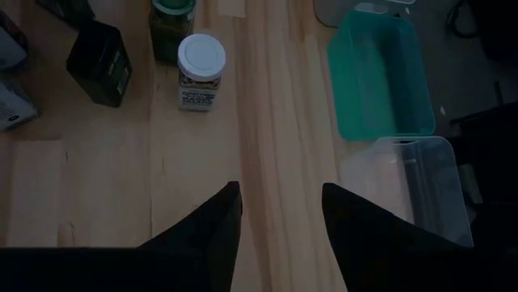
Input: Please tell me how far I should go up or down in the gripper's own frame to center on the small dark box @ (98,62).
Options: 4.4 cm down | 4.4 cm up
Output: 4.4 cm up
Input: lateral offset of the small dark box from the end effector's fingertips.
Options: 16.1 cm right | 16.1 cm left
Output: 16.1 cm left
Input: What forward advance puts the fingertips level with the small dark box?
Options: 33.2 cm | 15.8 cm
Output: 15.8 cm
